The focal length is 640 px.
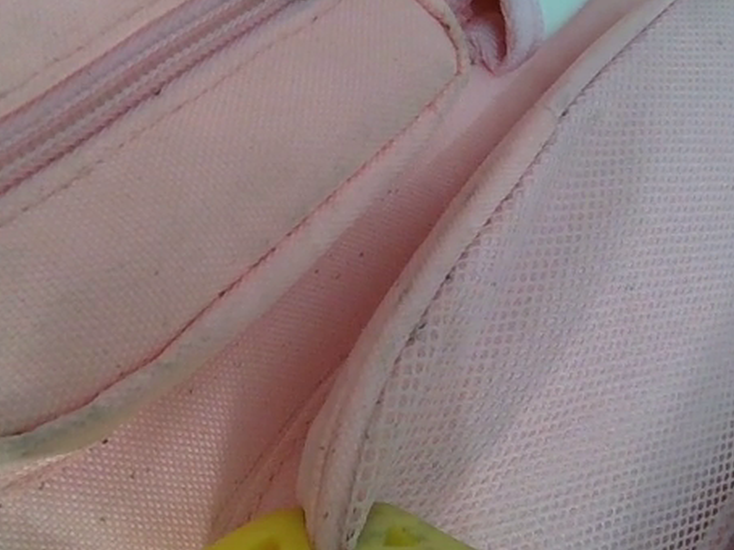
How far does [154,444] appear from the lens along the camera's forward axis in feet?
0.349

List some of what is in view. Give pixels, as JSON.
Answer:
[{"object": "mesh pocket", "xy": [631, 326]}]

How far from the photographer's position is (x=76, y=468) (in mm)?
102

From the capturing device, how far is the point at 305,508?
0.084 metres

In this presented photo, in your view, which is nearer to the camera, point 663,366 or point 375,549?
point 375,549

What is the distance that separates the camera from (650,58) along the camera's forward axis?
13.2 cm

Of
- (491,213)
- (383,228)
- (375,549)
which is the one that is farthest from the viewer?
(383,228)

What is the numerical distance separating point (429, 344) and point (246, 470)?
0.144 ft

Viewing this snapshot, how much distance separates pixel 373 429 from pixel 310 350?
0.119 feet

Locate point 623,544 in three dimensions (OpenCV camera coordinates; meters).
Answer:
(0.044, 0.046, 0.108)

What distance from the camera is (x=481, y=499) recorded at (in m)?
0.099

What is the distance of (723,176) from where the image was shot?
5.19 inches

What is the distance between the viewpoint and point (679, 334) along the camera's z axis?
121 millimetres

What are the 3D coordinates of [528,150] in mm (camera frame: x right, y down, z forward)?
(28, -21, 113)

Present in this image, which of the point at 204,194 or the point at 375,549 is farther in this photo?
the point at 204,194

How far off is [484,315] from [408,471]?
1.08 inches

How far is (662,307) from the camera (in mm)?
120

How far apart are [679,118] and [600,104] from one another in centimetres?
1.9
